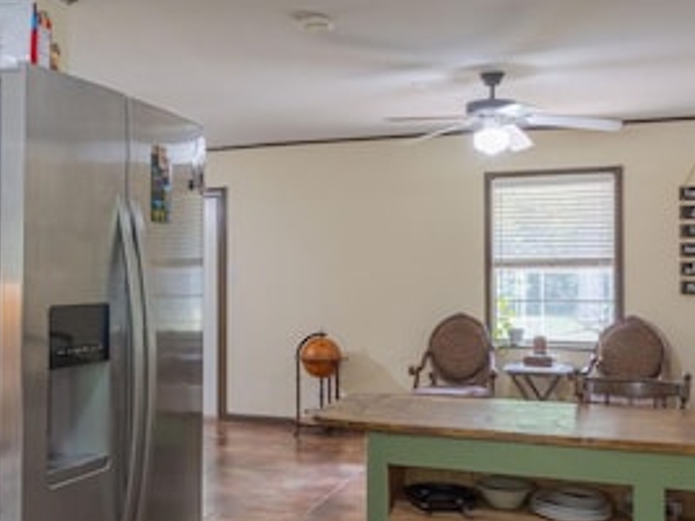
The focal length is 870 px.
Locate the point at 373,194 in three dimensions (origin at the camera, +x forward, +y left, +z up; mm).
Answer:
(7187, -179, 532)

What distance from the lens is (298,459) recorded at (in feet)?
20.0

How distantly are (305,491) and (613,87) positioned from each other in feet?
9.92

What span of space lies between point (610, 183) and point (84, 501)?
5.54m

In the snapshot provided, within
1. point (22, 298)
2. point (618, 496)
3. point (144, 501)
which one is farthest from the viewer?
point (618, 496)

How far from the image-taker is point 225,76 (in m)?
4.84

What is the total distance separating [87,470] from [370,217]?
5.37 m

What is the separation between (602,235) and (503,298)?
0.84 m

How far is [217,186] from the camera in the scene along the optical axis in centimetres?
756

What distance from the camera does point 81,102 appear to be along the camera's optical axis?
6.31 ft

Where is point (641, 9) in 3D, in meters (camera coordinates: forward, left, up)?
(3.90, -1.21, 1.05)

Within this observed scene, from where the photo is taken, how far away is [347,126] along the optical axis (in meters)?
6.64

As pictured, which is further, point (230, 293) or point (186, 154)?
point (230, 293)

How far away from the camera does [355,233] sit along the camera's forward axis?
722cm

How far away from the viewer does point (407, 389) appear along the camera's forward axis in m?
6.97

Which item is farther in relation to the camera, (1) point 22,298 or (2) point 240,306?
(2) point 240,306

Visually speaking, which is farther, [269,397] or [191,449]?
[269,397]

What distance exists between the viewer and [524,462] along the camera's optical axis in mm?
3147

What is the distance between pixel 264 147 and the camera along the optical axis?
7.45 m

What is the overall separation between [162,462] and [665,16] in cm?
300

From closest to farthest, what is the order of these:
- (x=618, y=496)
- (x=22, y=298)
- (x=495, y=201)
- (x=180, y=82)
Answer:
1. (x=22, y=298)
2. (x=618, y=496)
3. (x=180, y=82)
4. (x=495, y=201)

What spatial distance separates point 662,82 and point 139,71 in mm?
3005

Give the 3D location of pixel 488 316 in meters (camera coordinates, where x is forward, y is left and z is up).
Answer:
(6.90, -1.04, -0.44)
